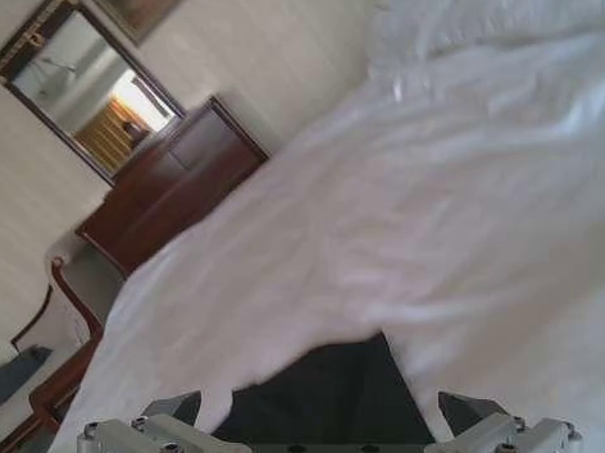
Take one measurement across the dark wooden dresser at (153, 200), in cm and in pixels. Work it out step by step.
True size ~ 108.8 cm
Edges: (99, 249), (237, 125)
Size in pixels = sqrt((237 - 99)**2 + (249 - 125)**2) = 186 px
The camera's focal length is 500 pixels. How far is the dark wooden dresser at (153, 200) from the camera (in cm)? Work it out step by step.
Depth = focal length * true size / size in pixels = 500 * 108.8 / 186 = 292.5 cm
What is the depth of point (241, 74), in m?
3.090
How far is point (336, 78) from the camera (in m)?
3.153
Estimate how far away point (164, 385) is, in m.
0.699
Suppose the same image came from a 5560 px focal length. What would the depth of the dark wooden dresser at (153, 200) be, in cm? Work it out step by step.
Depth = focal length * true size / size in pixels = 5560 * 108.8 / 186 = 3252.3 cm
